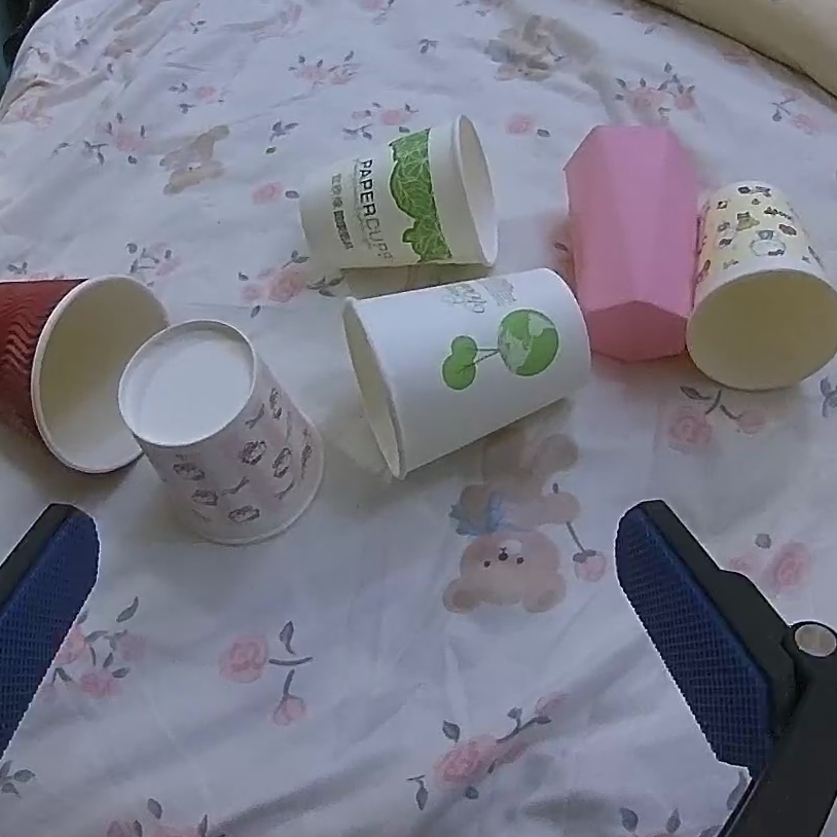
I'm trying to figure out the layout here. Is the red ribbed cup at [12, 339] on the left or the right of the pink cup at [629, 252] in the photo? left
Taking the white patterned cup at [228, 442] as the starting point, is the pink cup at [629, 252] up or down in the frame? up
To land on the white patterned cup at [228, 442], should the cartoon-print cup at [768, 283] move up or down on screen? down
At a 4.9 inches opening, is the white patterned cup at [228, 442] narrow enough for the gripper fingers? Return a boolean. True
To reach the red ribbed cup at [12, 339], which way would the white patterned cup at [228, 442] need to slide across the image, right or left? left
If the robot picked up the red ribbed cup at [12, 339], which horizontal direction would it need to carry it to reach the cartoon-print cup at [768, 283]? right
